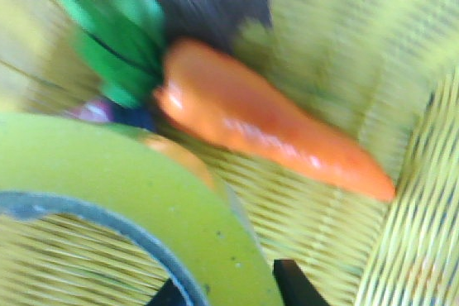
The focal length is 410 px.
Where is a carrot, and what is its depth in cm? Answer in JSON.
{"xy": [212, 97], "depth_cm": 19.3}
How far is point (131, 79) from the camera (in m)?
0.19
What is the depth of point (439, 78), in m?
0.24
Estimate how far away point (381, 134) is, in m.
0.24
